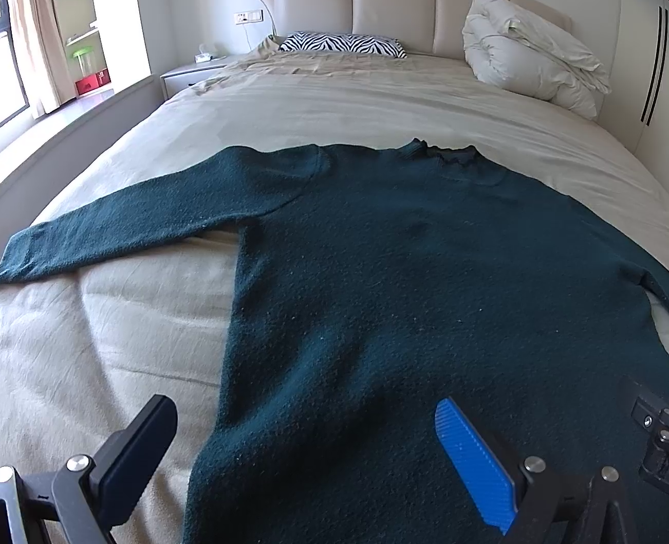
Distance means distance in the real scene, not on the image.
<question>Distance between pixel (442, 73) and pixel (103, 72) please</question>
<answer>Straight line: 235 centimetres.</answer>
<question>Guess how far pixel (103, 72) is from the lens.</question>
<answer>It's 157 centimetres away.</answer>
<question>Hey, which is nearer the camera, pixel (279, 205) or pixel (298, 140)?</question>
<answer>Pixel (279, 205) is the nearer one.</answer>
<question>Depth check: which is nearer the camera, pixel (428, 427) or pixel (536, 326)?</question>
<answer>Pixel (428, 427), I think.</answer>
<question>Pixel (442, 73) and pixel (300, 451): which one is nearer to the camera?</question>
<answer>Pixel (300, 451), it seems.</answer>
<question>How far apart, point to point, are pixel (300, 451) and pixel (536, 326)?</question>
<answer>Close to 23 centimetres.</answer>
